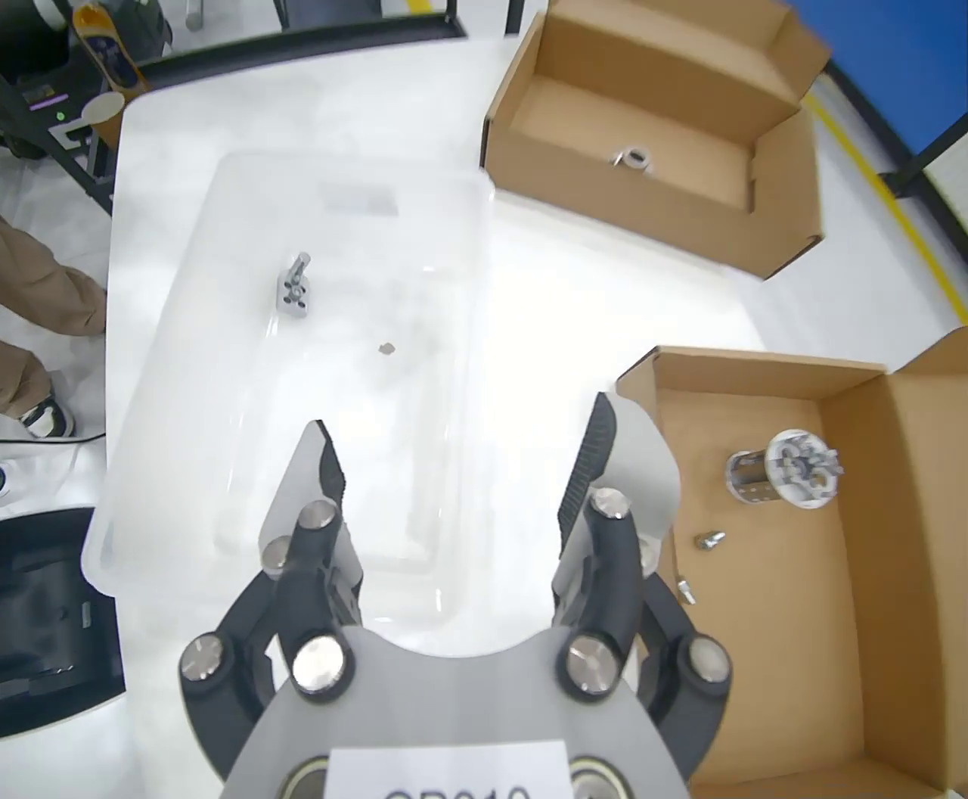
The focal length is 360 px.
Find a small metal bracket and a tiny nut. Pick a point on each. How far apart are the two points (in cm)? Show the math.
Small metal bracket: pixel (293, 291), depth ≈ 31.4 cm
Tiny nut: pixel (386, 350), depth ≈ 31.5 cm
Offset across the image ≈ 9.8 cm
Depth offset = 31.5 - 31.4 = 0.1 cm
Straight-line distance = √(offset across the image² + depth offset²) = √(9.8² + 0.1²) = 9.8 cm
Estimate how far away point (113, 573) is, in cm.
18.3
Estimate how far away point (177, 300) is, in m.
0.231
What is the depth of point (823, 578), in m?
0.280
